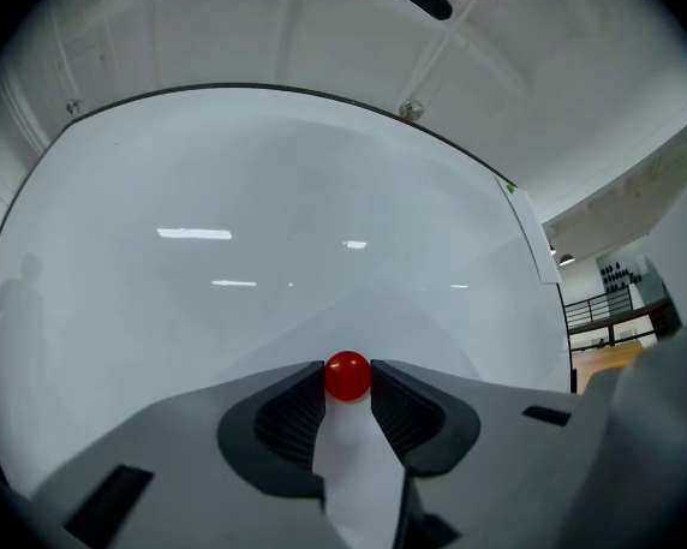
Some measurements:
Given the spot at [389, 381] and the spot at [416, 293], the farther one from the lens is the spot at [416, 293].
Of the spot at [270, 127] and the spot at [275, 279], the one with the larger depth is the spot at [270, 127].
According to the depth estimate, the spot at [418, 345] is 13.2 centimetres from the camera.
